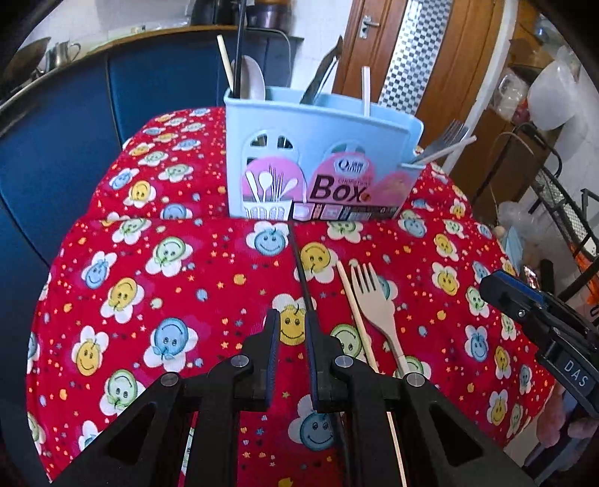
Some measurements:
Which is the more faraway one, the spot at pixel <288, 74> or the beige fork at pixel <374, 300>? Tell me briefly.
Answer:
The spot at pixel <288, 74>, it's more distant.
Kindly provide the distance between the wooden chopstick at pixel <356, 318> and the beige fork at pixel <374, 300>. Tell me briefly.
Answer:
2.5 cm or so.
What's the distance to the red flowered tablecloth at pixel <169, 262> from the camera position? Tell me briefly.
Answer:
The depth is 16.6 cm.
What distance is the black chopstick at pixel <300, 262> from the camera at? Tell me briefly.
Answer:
About 18.4 cm.
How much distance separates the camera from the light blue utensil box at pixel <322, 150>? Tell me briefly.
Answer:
That's 16.1 cm.
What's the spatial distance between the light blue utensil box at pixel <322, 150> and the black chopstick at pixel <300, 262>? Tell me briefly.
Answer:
Roughly 9.0 cm in a straight line.
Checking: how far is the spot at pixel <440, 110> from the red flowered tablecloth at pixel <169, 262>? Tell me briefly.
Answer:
They're about 159.2 cm apart.
